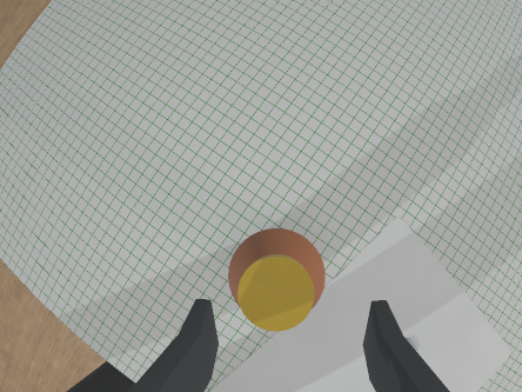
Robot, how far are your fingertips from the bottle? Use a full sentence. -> The gap from the gripper tips to the bottle is around 21 millimetres.
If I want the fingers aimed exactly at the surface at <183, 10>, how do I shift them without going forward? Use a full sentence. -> The end effector points straight at the surface at <183, 10> after shifting 112 millimetres left and 135 millimetres up.
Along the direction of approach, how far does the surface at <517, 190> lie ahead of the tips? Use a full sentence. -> The forward offset of the surface at <517, 190> from the gripper's fingertips along the tool axis is 200 millimetres.
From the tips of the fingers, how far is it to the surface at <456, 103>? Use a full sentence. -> The Euclidean distance from the gripper fingertips to the surface at <456, 103> is 295 millimetres.
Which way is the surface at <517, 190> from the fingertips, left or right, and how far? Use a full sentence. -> Measured sideways from the fingers, the position of the surface at <517, 190> is 234 millimetres right.
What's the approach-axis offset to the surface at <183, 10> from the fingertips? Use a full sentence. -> Along the gripper's pointing direction, the surface at <183, 10> lies ahead of the fingertips by 279 millimetres.
